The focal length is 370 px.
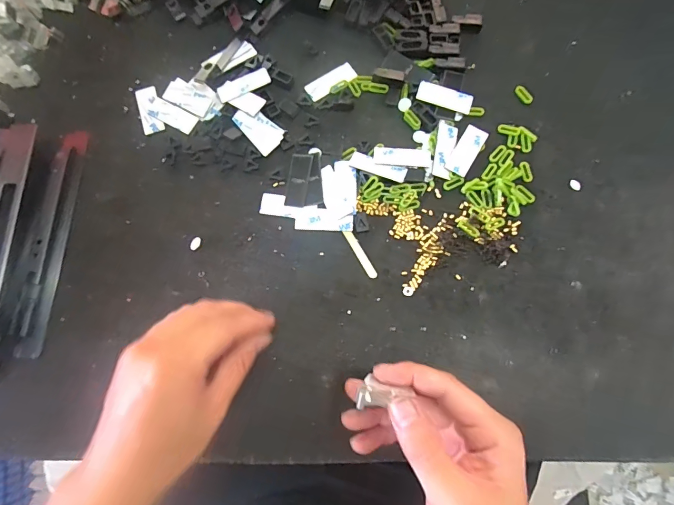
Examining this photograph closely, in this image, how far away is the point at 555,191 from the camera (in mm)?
327

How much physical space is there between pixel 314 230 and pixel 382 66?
0.177 m

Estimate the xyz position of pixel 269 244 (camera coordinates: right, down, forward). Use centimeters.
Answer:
(-6.0, -0.7, 32.7)

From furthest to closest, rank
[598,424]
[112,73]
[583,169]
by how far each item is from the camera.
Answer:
[112,73] > [583,169] > [598,424]

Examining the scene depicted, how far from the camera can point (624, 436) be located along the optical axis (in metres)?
0.287

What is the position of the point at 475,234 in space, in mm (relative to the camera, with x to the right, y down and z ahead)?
(120, -15, 317)

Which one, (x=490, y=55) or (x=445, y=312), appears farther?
(x=490, y=55)

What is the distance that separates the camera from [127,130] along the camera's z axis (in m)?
0.359

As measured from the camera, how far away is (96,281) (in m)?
0.327

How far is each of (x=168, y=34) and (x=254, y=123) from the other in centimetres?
14.5

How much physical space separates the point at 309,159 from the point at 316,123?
0.128 ft

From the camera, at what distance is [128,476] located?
8.50 inches

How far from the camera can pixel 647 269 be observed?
1.018 feet

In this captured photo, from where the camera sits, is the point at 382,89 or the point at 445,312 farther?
the point at 382,89

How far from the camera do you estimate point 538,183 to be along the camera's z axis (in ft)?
1.078

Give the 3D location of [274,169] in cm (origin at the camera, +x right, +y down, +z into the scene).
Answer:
(-5.7, -7.7, 33.9)

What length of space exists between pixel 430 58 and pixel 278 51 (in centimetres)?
15.0

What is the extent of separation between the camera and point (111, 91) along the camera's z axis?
369 millimetres

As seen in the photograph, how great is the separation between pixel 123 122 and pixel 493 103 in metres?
0.359

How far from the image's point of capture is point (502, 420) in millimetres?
228

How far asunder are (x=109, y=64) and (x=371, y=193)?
30.3 centimetres

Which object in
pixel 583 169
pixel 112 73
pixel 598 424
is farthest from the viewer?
pixel 112 73
